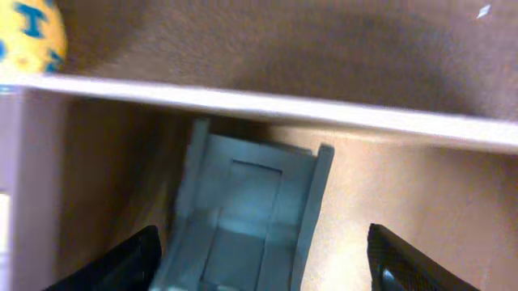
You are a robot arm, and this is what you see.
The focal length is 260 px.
planar TCP move to the yellow ball seen at (x=33, y=39) (centimeters): left by 10.2 / up by 6.6
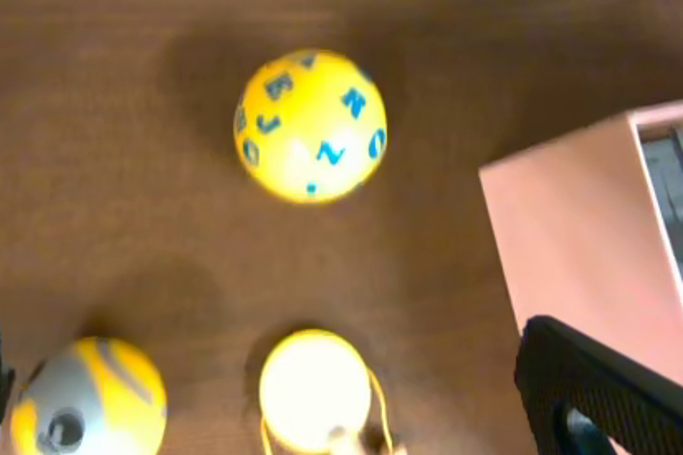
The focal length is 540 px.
planar TCP move to the yellow ball seen at (x=91, y=406) (centimeters): left by 6.3 / down by 9.3
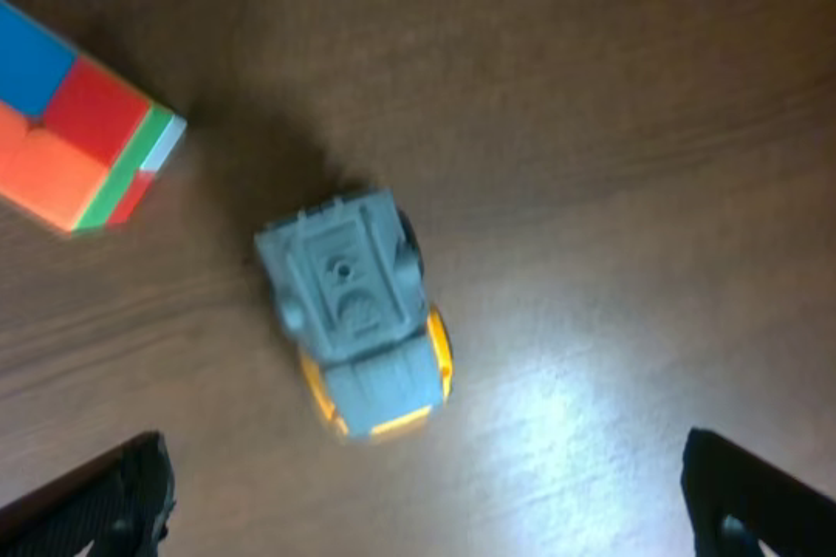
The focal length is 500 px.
planar TCP move to the cube seen at (x=41, y=126) (centimeters): left by 11.6 / up by 5.0
